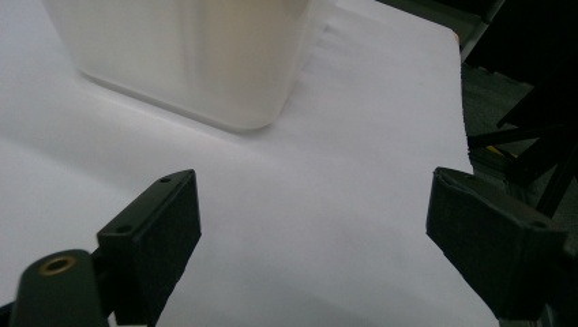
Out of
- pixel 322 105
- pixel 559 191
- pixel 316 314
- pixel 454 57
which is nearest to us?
pixel 316 314

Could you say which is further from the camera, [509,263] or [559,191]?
[559,191]

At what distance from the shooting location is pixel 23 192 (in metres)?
0.128

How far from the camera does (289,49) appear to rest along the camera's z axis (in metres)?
0.139

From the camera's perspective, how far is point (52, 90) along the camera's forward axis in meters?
0.169

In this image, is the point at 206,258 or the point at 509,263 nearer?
the point at 509,263

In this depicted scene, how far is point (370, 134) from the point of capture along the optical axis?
208mm

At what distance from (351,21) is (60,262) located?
353mm

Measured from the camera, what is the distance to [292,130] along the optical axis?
0.192m

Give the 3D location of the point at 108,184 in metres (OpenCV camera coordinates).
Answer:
(-0.085, 0.010, 0.139)

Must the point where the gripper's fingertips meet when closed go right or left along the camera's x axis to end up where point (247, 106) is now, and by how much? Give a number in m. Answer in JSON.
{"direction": "left", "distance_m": 0.030}

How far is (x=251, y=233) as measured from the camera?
0.139 m

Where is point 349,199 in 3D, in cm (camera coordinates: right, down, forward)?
(3.4, 2.0, 16.5)

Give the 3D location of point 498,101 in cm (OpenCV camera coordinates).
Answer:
(126.1, -37.1, 176.7)

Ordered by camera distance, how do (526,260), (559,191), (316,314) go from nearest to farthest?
1. (526,260)
2. (316,314)
3. (559,191)

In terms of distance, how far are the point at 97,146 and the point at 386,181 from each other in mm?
162

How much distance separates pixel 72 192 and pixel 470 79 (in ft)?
7.327

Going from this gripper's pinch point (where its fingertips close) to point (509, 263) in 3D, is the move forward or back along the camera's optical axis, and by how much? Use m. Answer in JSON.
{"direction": "back", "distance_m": 0.047}

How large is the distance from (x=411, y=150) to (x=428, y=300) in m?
0.103

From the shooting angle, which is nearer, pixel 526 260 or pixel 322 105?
pixel 526 260

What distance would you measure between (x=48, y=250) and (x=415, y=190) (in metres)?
0.185

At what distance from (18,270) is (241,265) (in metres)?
0.079

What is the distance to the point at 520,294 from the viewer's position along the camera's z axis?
65mm

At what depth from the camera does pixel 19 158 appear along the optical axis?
138 mm

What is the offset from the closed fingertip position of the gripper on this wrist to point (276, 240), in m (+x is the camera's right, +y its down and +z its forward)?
(-0.015, 0.030, 0.027)

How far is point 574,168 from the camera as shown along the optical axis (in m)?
1.001

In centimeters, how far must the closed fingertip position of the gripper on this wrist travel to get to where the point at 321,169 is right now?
6.4
